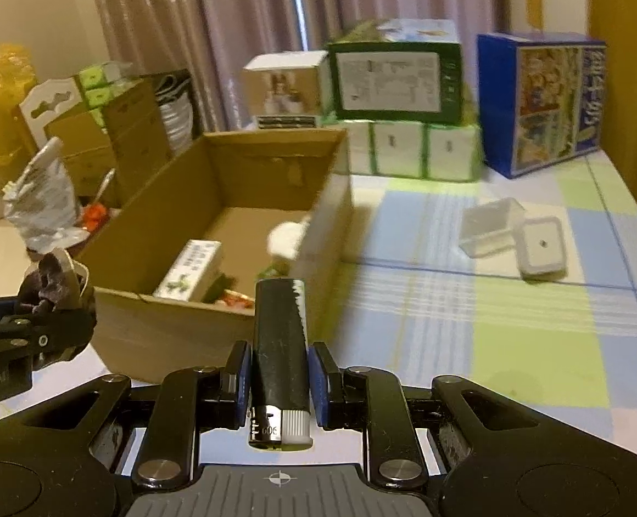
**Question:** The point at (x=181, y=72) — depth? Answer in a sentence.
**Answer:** The picture puts the point at (x=181, y=72) at a depth of 1639 mm.

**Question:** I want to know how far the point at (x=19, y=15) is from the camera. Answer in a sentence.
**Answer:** Along the camera's viewing axis, the point at (x=19, y=15) is 1220 mm out.

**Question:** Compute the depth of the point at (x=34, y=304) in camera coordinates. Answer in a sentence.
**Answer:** The distance from the camera to the point at (x=34, y=304) comes out to 169 mm.

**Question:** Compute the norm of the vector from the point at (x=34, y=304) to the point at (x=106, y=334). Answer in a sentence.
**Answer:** The Euclidean distance from the point at (x=34, y=304) to the point at (x=106, y=334) measures 188 mm.

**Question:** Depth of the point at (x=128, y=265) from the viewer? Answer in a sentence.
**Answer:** The depth of the point at (x=128, y=265) is 423 mm.

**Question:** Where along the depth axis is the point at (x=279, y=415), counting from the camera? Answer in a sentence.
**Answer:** The camera is separated from the point at (x=279, y=415) by 123 mm.

